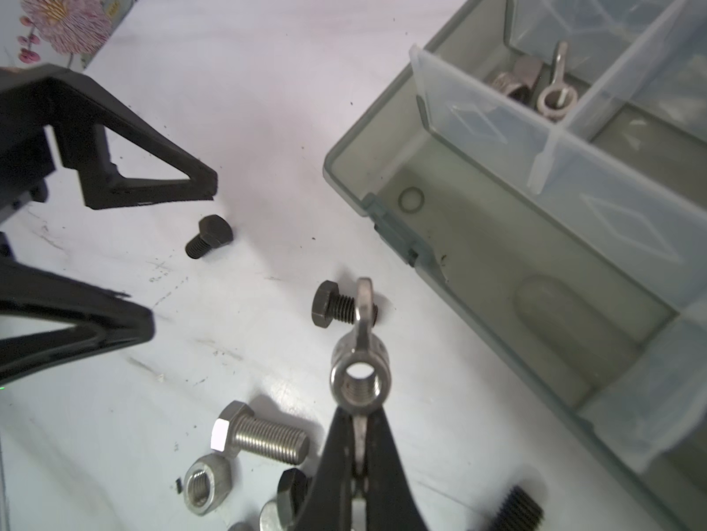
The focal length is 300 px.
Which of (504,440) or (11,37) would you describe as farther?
(11,37)

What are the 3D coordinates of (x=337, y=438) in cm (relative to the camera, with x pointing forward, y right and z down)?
(7.9, -0.4, 4.1)

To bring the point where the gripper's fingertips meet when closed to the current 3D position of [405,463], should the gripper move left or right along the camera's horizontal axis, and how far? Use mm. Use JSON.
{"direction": "right", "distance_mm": 26}

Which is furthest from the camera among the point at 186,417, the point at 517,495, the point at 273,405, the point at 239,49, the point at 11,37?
the point at 11,37

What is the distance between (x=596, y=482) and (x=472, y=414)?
0.160ft

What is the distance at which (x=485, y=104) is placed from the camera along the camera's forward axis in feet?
0.382

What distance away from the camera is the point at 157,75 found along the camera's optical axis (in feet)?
1.043

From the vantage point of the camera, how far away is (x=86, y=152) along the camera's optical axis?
15.7 cm

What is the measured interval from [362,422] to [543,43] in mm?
192

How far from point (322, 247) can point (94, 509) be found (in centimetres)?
23.3

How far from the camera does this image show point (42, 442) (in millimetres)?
251

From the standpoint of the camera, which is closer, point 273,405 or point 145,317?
point 145,317

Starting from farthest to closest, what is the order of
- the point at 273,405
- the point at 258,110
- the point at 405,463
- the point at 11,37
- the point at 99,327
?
the point at 11,37 > the point at 258,110 > the point at 273,405 > the point at 405,463 > the point at 99,327

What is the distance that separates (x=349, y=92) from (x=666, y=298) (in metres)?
0.207

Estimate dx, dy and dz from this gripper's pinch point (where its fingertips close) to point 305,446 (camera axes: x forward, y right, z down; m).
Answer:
(0.065, -0.025, 0.043)

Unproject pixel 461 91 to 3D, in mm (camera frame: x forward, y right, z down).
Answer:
(123, 46, -70)

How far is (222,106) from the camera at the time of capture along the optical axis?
0.264 meters

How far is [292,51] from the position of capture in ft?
0.808

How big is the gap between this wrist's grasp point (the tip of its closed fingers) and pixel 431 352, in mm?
71

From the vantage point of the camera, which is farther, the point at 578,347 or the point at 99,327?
the point at 578,347

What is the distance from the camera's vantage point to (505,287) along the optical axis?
14.7cm

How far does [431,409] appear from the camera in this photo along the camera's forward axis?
0.492ft

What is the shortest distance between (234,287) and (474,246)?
6.34 inches

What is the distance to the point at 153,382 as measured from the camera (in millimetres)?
221

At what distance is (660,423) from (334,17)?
0.294 meters

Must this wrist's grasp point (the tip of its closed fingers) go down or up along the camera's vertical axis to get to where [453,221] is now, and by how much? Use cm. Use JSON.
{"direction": "up", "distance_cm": 6.9}

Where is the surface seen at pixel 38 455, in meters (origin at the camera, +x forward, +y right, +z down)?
(0.249, -0.254, 0.143)
